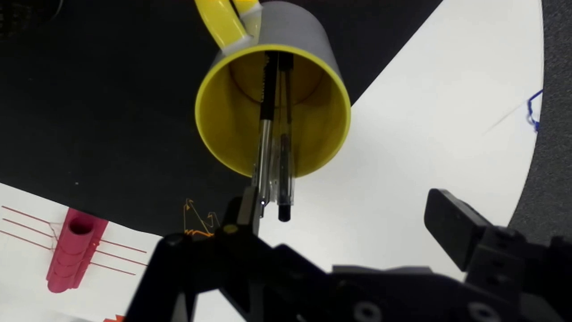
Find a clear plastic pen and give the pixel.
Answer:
(285, 174)

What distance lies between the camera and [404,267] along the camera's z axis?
1.438 ft

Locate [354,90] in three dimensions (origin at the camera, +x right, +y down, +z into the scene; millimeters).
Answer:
(57, -61, 272)

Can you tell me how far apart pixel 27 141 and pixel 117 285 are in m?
0.268

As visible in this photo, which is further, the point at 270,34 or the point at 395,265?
the point at 395,265

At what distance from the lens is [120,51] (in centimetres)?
25.3

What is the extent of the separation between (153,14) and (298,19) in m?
0.114

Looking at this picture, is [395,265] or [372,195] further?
[395,265]

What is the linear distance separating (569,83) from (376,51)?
125.1 cm

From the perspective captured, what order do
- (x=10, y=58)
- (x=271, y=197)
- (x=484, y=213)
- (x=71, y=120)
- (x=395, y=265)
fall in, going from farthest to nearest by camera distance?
(x=395, y=265) > (x=484, y=213) > (x=71, y=120) > (x=10, y=58) > (x=271, y=197)

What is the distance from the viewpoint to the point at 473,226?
0.127 metres

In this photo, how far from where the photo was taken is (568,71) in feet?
3.533

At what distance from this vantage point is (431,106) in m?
0.283

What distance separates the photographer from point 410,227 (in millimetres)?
386

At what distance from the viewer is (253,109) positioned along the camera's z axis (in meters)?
0.248

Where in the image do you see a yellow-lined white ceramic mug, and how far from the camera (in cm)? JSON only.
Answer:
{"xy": [246, 94], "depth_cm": 25.3}

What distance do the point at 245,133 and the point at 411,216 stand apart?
24.5cm

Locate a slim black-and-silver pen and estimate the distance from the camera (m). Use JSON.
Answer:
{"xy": [267, 138], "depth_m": 0.189}

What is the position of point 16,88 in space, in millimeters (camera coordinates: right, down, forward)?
(-230, -63, 276)

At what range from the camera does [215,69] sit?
15.4cm
